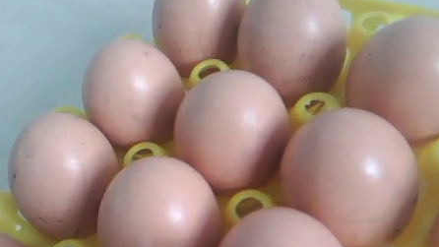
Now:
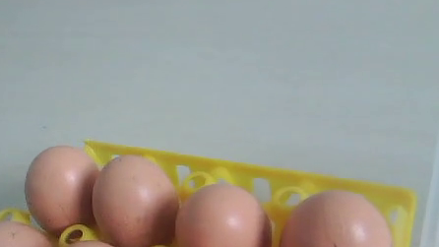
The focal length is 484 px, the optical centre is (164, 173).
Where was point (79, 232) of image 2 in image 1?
[215, 68]
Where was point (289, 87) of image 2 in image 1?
out of view
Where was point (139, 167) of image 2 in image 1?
out of view
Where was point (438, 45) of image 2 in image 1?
out of view
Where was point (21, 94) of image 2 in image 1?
out of view
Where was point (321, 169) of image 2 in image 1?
out of view
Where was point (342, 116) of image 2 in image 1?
out of view
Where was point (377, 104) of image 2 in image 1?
out of view
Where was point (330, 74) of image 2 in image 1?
out of view
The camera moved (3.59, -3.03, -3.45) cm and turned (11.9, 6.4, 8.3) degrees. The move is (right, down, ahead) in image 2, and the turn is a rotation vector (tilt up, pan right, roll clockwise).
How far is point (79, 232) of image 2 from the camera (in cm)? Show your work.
In image 1: (215, 68)
Lens distortion: small
With the camera's turn undone = (215, 68) rotated by (-11.9, -6.4, -8.3) degrees = (152, 168)
Disparity in x = 152 - 79 = 73 px
Pixels from centre = 152 - 164 = -12 px
Depth = (focal length × move right - pixels from centre × move ahead) / disparity = (484 × 3.59 - (-12) × (-3.45)) / 73 = (1737.56 - 41.4) / 73 = 1696.16 / 73 = 23.2 cm
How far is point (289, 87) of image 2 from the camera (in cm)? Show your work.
In image 1: out of view, so can't triangulate
Depth by eye ≈ 32.8 cm
